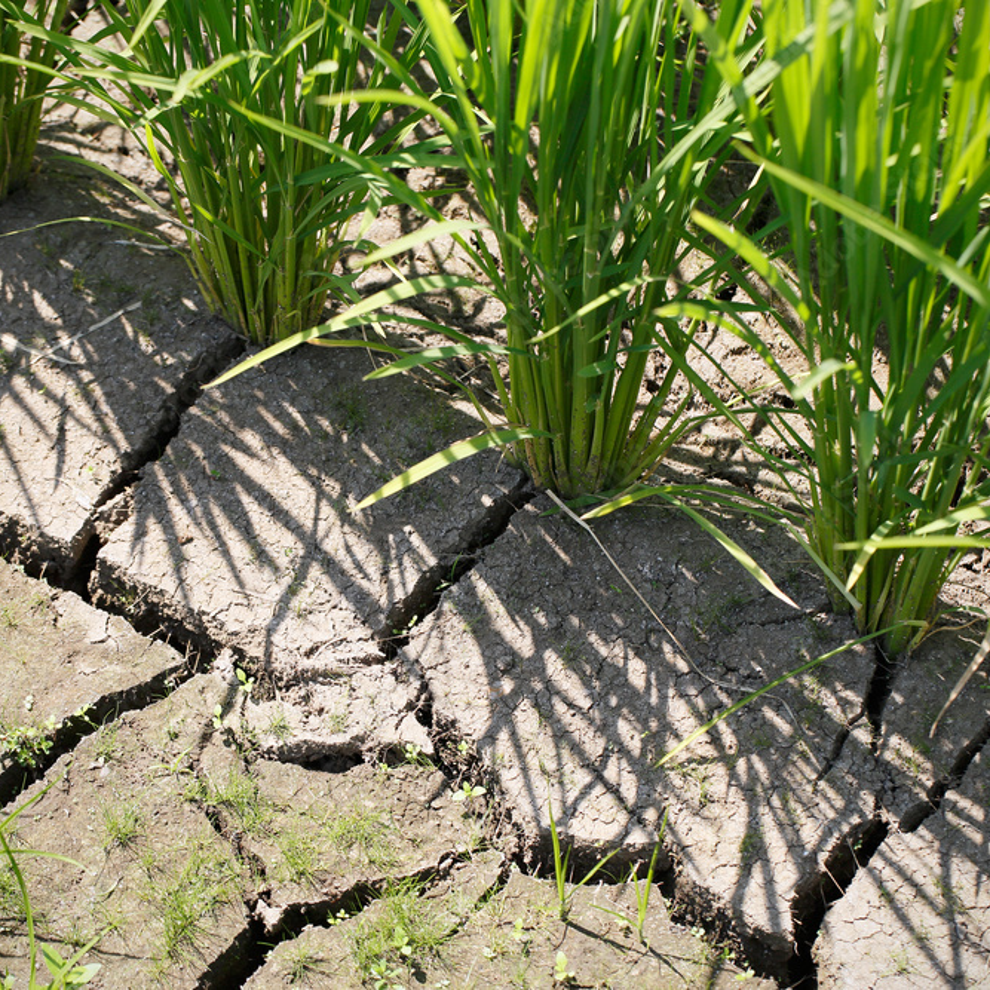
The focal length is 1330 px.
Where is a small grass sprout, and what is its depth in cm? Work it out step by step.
Position in the image: (566, 869)
Endpoints: (548, 805), (570, 913)
Apparent span = sqrt((570 - 548)**2 + (913 - 805)**2) = 110 px
Real span ~ 5.5 cm
Depth = focal length * real span / apparent span = 1330 * 5.5 / 110 = 66.5 cm
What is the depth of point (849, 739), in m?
0.688
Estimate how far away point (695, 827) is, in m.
0.669
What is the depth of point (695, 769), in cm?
68.5
